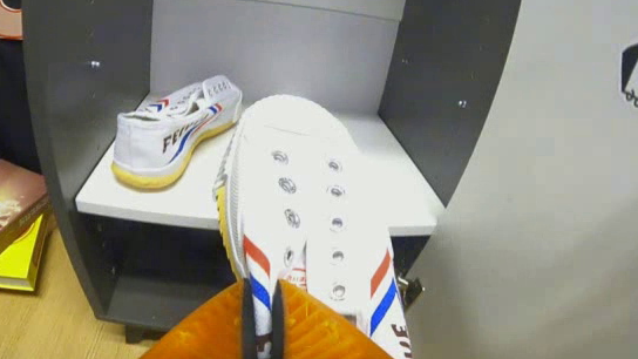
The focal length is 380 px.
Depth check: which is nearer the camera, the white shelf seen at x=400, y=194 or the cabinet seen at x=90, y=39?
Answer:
I'd say the cabinet.
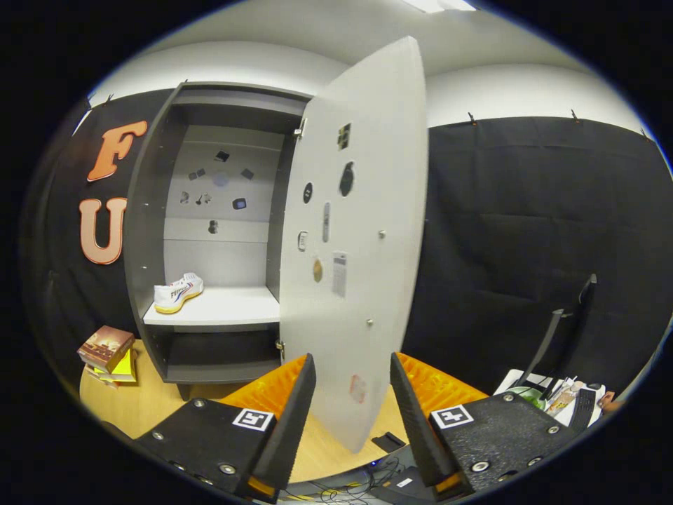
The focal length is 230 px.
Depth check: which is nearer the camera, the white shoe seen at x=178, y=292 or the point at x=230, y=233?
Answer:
I'd say the white shoe seen at x=178, y=292.
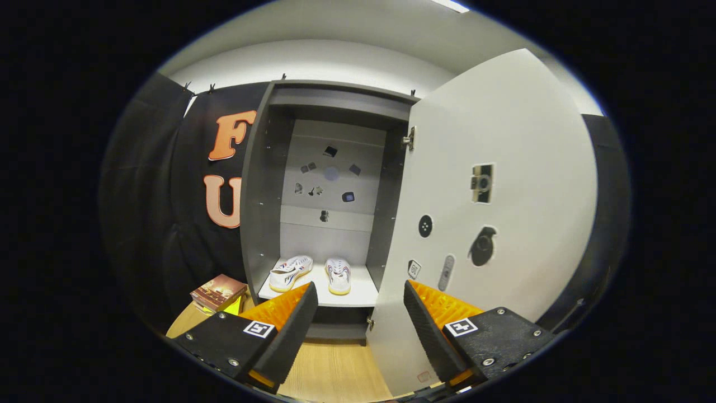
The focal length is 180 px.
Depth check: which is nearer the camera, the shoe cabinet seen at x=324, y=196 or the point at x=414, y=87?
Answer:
I'd say the shoe cabinet seen at x=324, y=196.
